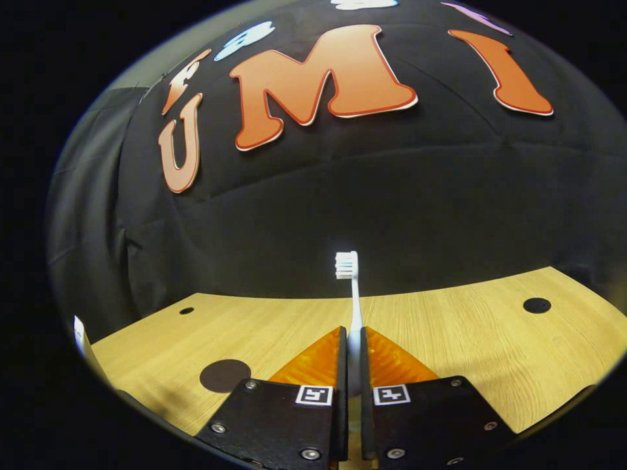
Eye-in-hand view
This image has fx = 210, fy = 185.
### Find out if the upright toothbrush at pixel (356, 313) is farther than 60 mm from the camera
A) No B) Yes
B

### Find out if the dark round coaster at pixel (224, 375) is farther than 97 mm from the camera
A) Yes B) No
A

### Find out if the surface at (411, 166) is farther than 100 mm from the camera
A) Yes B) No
A

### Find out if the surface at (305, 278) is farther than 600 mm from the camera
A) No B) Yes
A

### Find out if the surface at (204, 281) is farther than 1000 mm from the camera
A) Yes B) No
B

